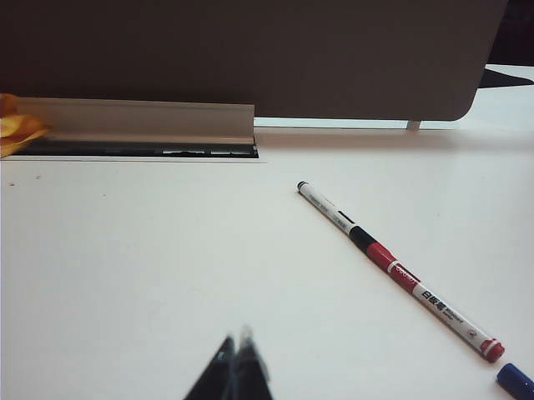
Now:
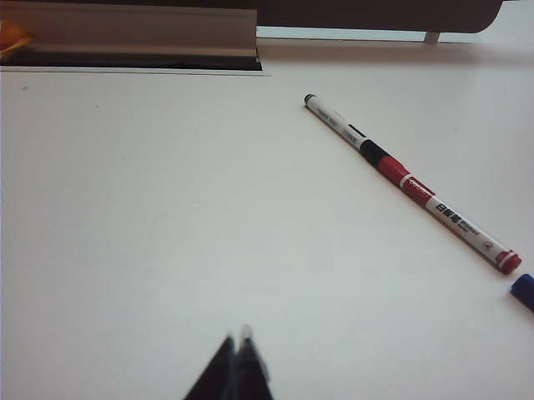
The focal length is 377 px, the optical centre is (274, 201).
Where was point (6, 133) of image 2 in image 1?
[18, 222]
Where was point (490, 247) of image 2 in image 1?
[474, 335]
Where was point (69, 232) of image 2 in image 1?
[71, 322]
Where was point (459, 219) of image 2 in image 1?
[444, 307]
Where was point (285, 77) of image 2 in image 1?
[280, 164]
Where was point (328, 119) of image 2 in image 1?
[319, 205]
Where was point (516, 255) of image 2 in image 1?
[499, 343]
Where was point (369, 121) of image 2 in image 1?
[357, 206]
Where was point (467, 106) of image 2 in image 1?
[449, 191]
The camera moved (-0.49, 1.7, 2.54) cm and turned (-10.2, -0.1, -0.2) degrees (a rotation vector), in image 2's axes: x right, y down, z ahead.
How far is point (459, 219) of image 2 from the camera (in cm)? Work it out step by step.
Same point in image 1: (444, 307)
Lens distortion: small
Corrected for the turn = (444, 307) rotated by (10.2, 0.1, 0.2) degrees = (439, 238)
Shift in x = 439 - 459 = -20 px
Pixels from centre = 439 - 274 = 165 px
Depth = (focal length * move right - pixels from centre * move ahead) / shift = (377 * (-0.49) - 165 * 2.54) / (-20) = (-184.73 - 419.1) / (-20) = -603.83 / (-20) = 30.2 cm
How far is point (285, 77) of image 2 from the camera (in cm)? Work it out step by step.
Same point in image 1: (280, 164)
Lens distortion: small
Corrected for the turn = (280, 164) rotated by (10.2, 0.1, 0.2) degrees = (281, 94)
Shift in y = 94 - 77 = 17 px
Pixels from centre = 94 - 201 = -107 px
Depth = (focal length * move down - pixels from centre * move ahead) / shift = (377 * 1.7 - (-107) * 2.54) / 17 = (640.9 - (-271.78)) / 17 = 912.68 / 17 = 53.7 cm
